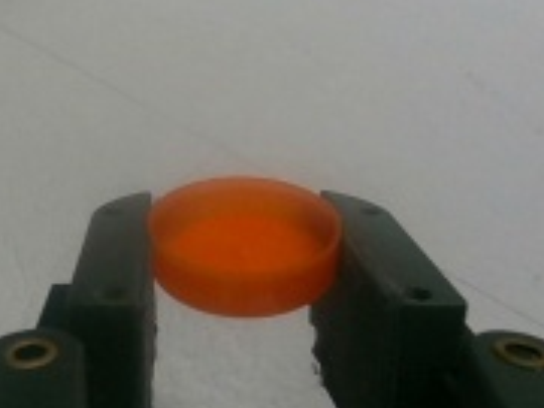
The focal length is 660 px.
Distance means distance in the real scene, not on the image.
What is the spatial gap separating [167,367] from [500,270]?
3.56 inches

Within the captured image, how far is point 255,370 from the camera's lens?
5.85 inches

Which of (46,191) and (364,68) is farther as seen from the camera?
(364,68)

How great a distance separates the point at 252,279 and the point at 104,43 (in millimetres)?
166

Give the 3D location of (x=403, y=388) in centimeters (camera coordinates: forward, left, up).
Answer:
(7.4, -1.4, -2.0)

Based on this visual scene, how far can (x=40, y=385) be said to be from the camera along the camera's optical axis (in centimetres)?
6.0

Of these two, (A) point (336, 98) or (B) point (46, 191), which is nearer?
(B) point (46, 191)

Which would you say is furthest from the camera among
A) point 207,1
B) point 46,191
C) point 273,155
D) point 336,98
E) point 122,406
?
point 207,1

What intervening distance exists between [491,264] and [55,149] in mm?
123

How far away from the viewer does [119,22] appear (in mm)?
232

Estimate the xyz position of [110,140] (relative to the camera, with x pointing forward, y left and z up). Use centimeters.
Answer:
(19.1, 4.8, 1.9)

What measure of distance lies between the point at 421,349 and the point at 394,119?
0.150 m

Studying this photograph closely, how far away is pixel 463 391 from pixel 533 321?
0.358 ft

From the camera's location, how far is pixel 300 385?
14.8 cm

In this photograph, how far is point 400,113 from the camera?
218 mm

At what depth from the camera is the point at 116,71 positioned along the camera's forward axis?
213mm

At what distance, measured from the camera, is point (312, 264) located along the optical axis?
8.2 cm

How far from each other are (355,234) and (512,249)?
11.4cm

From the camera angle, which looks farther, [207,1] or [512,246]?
[207,1]

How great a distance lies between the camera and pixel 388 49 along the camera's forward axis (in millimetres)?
242

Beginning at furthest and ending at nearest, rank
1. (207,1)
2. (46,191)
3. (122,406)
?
(207,1) > (46,191) > (122,406)

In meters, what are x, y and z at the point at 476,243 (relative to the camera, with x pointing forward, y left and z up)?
(0.185, -0.053, -0.011)

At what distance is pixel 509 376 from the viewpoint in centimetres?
6.7
